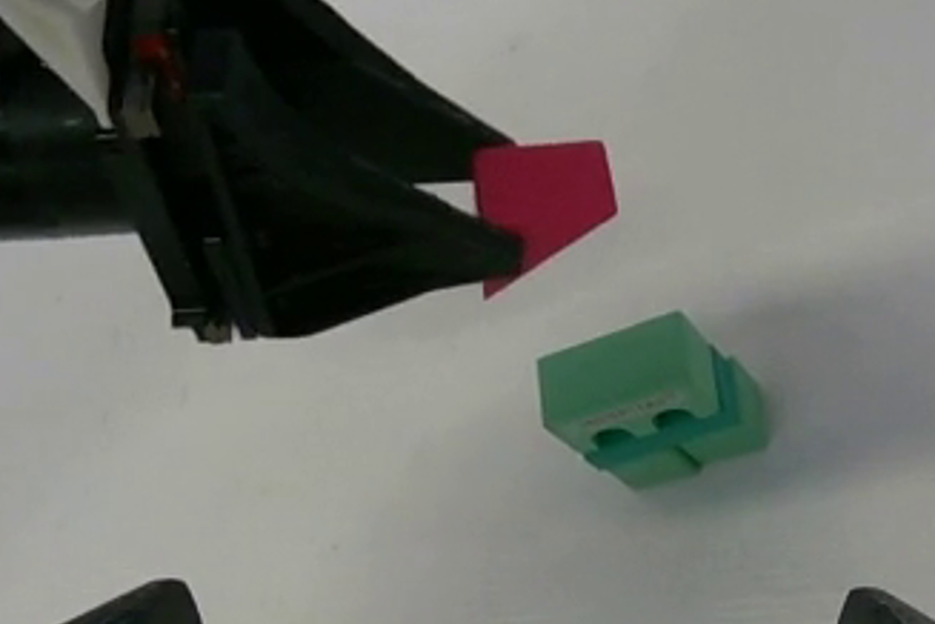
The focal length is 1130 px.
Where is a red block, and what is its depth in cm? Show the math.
Position in the image: (544, 196)
Opposite edges: (489, 222), (617, 209)
Size in the image = √((617 - 489)² + (222 - 209)²) = 129 px
Actual size ≈ 4.0 cm
Depth = focal length · actual size / size in the image = 1130 · 4.0 / 129 = 35.0 cm
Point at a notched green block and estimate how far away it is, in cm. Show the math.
Position in the image: (647, 402)
Opposite edges: (558, 437), (744, 371)
Size in the image = √((744 - 558)² + (437 - 371)²) = 197 px
Actual size ≈ 7.5 cm
Depth = focal length · actual size / size in the image = 1130 · 7.5 / 197 = 43.0 cm
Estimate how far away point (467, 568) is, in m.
0.497
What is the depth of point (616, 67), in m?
0.548
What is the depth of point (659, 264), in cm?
49.9
